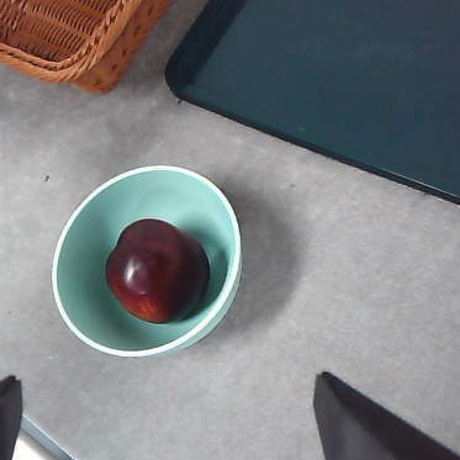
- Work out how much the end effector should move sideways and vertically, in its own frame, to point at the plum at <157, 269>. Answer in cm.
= left: 0.7 and down: 5.0
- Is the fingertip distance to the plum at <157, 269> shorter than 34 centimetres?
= yes
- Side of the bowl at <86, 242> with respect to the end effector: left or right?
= left
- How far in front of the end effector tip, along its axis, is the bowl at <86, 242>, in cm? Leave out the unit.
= 24.9
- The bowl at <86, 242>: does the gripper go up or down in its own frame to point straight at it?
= down
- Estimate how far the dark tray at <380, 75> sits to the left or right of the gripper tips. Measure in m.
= right: 0.141
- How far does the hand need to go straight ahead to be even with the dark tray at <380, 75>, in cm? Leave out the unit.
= 28.5
